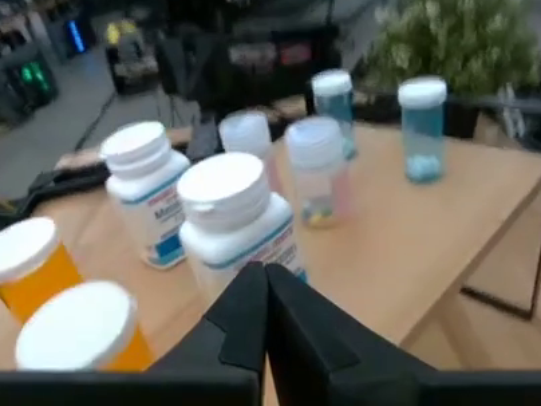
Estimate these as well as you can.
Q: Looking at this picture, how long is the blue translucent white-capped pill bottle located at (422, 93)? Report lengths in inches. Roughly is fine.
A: 3 inches
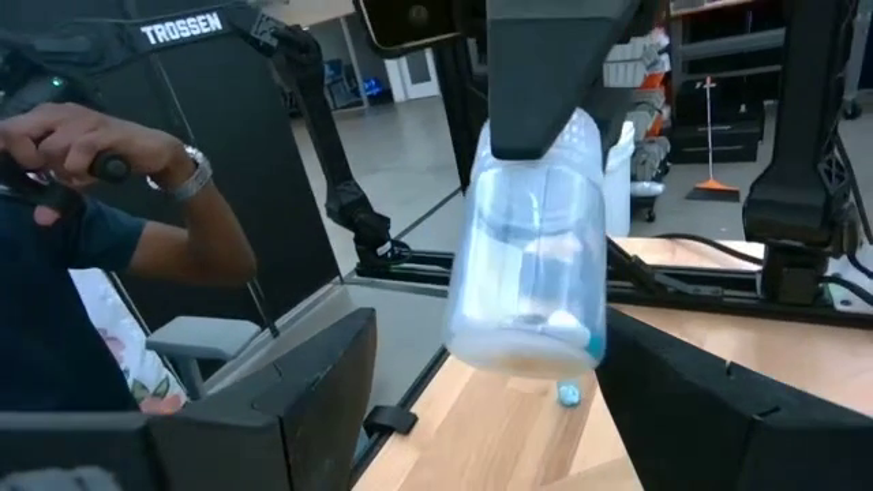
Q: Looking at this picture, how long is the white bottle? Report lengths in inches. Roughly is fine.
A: 2 inches
